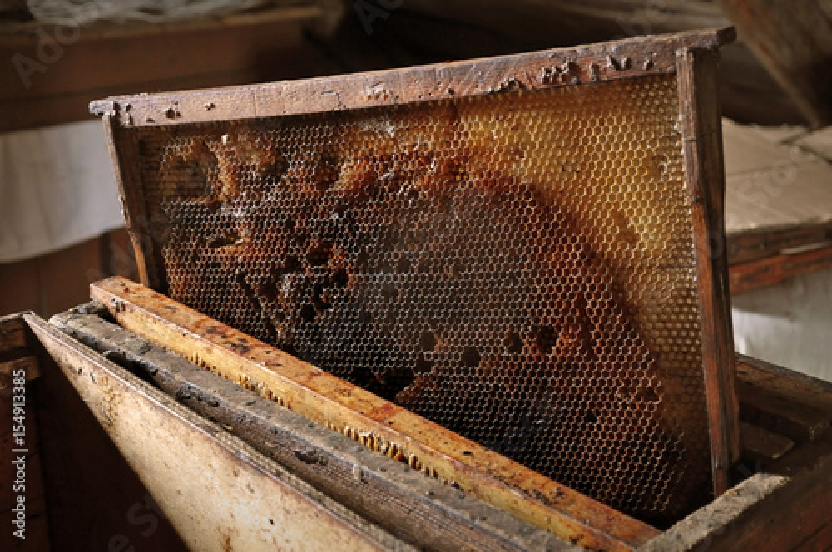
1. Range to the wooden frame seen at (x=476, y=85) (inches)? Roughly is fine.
34 in.
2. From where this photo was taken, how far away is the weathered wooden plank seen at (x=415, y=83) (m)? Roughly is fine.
0.88 m.
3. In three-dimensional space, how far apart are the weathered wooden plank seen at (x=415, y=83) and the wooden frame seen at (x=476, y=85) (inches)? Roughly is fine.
2 in.
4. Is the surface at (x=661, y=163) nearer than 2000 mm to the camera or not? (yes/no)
Yes.
